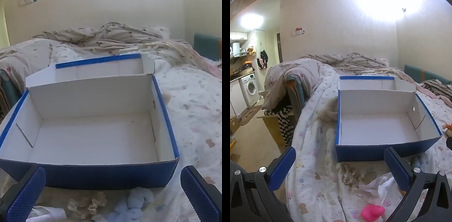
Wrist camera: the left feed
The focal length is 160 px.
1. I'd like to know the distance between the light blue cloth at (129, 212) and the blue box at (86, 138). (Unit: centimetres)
About 22.9 cm apart.
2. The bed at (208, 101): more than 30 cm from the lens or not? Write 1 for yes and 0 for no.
1
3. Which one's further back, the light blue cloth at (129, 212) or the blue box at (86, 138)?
The blue box is farther.
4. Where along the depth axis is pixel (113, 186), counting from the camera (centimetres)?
Pixel (113, 186) sits about 28.0 cm away.
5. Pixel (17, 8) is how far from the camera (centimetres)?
It's 139.4 cm away.
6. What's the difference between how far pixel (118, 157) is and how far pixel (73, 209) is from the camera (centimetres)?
Roughly 12.2 cm.
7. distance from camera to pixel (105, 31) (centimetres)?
About 150.0 cm.
